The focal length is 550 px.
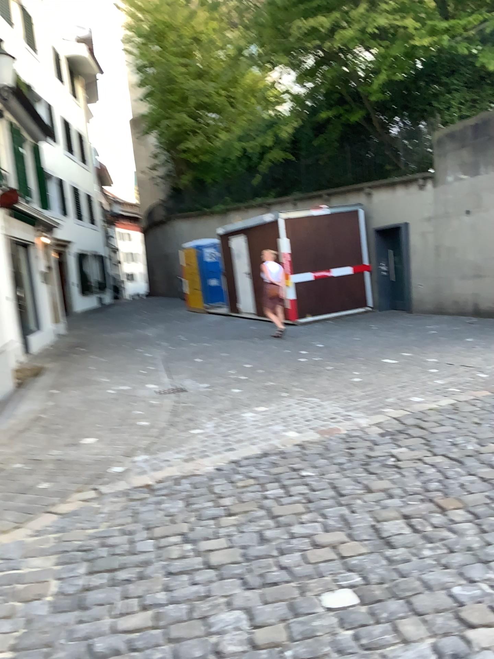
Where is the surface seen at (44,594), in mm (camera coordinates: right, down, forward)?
(-929, 1252, 2518)

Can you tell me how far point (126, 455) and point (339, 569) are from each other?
7.96 feet

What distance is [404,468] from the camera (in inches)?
139

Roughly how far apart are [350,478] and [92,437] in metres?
2.54

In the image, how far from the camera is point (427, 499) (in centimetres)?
303

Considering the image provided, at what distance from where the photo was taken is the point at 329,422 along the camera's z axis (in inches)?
188

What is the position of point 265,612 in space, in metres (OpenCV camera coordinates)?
(0.08, 1.16, 2.19)

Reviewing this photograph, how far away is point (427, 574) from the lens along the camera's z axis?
2314mm

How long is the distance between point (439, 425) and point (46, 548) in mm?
2981

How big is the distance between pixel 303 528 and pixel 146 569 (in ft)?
2.70

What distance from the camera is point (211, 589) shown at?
239 centimetres

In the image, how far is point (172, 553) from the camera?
2.74 metres

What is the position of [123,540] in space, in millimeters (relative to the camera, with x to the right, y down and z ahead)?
(-659, 1174, 2947)

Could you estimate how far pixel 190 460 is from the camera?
13.7 ft

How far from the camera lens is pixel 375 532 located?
2721mm

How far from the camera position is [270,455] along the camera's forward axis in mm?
4102
